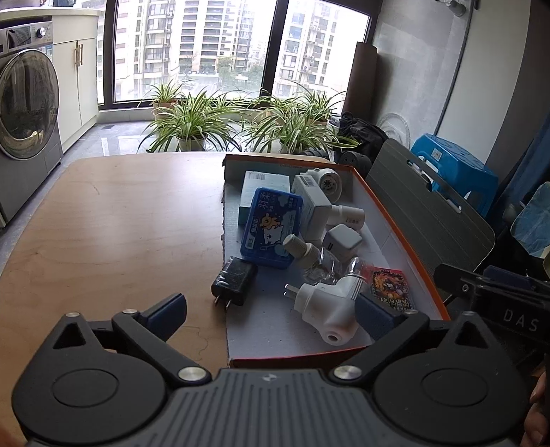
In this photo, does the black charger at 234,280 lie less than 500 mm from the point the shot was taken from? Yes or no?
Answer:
yes
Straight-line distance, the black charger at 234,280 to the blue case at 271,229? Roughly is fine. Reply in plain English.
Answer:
From the black charger at 234,280 to the blue case at 271,229 it is 72 mm.
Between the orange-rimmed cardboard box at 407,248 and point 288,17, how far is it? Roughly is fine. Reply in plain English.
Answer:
A straight line from point 288,17 to the orange-rimmed cardboard box at 407,248 would be 1878 mm long.
